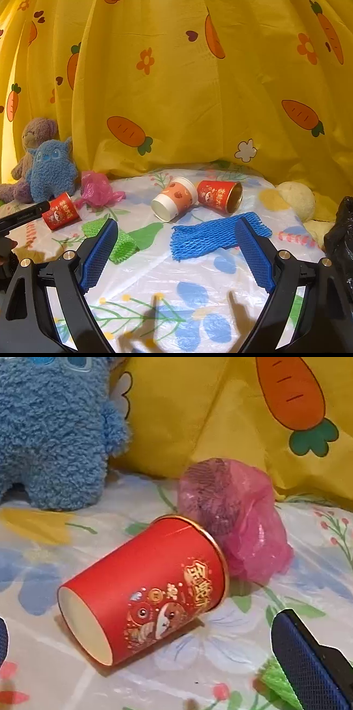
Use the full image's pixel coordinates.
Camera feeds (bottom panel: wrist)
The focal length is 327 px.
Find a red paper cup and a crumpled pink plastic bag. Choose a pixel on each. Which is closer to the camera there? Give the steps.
Red paper cup: pixel (144, 593), depth ≈ 16.4 cm
Crumpled pink plastic bag: pixel (235, 518), depth ≈ 22.6 cm
Comparison: 16.4 < 22.6
Closer: red paper cup
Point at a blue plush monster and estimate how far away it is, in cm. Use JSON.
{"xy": [32, 410], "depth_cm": 25.1}
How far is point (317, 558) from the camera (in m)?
0.32
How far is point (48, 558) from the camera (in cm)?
23.8
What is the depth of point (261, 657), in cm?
20.4
